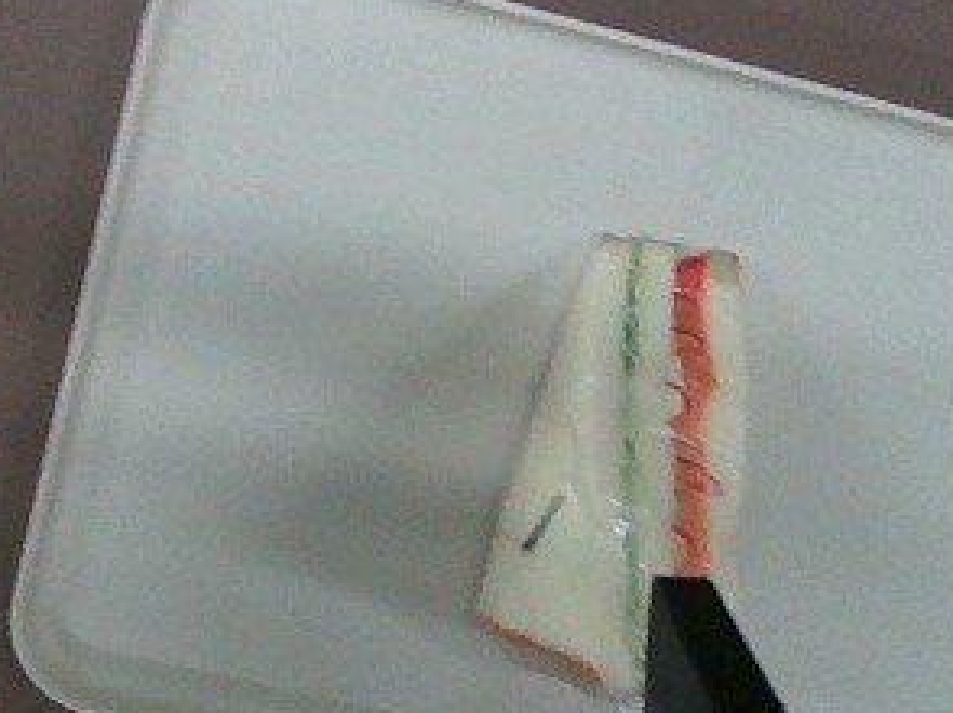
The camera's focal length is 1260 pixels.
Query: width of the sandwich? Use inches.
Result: 2.8 inches
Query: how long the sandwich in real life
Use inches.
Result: 5.4 inches
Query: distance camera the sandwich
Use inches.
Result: 14.5 inches
